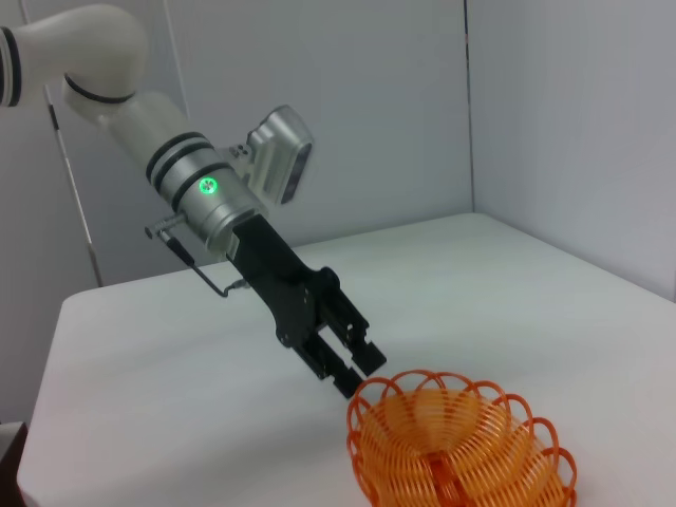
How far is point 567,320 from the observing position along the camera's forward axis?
23.72 inches

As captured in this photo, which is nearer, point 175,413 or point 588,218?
point 175,413

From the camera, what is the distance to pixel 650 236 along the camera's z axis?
65.1 centimetres

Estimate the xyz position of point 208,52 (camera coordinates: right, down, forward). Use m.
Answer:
(-0.176, -0.263, 0.833)

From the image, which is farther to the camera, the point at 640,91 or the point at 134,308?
the point at 134,308

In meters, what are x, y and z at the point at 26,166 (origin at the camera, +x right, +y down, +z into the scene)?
(-0.555, -0.155, 1.128)

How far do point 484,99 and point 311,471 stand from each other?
63.9 centimetres

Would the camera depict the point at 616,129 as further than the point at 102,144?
No

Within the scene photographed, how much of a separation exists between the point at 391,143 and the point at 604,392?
1.750ft

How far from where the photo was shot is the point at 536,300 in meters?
0.650

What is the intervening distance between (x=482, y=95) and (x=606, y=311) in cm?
41.5

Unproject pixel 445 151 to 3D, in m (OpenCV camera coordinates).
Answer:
(0.150, -0.155, 0.956)

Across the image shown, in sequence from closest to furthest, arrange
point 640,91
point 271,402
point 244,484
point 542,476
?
point 542,476 → point 244,484 → point 271,402 → point 640,91

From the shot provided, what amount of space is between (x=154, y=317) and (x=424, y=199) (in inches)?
17.30

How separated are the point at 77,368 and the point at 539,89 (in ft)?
1.994

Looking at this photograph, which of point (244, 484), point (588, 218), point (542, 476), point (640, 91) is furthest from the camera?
point (588, 218)

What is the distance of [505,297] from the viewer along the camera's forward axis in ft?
2.191

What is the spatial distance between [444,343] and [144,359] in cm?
29.3

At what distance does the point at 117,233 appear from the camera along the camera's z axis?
1.191 metres

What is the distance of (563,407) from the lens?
47.4cm

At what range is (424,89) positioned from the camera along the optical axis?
92.1cm

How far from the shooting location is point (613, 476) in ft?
1.315

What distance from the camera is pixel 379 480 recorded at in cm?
40.3
